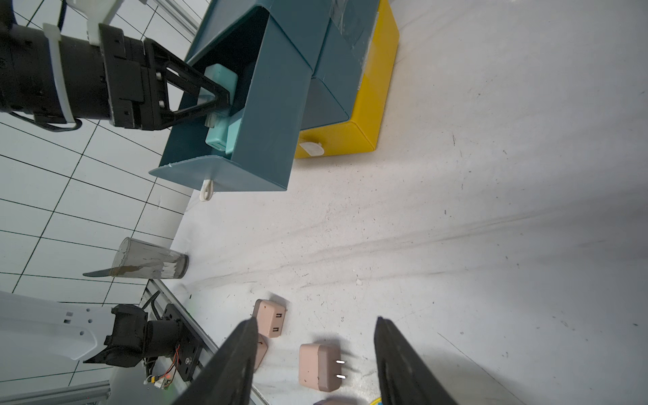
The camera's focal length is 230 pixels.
### For alignment with the yellow box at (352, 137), is a left correction of the hand required? Yes or no?
No.

### Would the hand remain short of the yellow box following a 30 centimetres forward move along its axis? Yes or no?
No.

### Vertical offset of the yellow box w.r.t. gripper axis, tool frame.
Up by 2.2 centimetres.

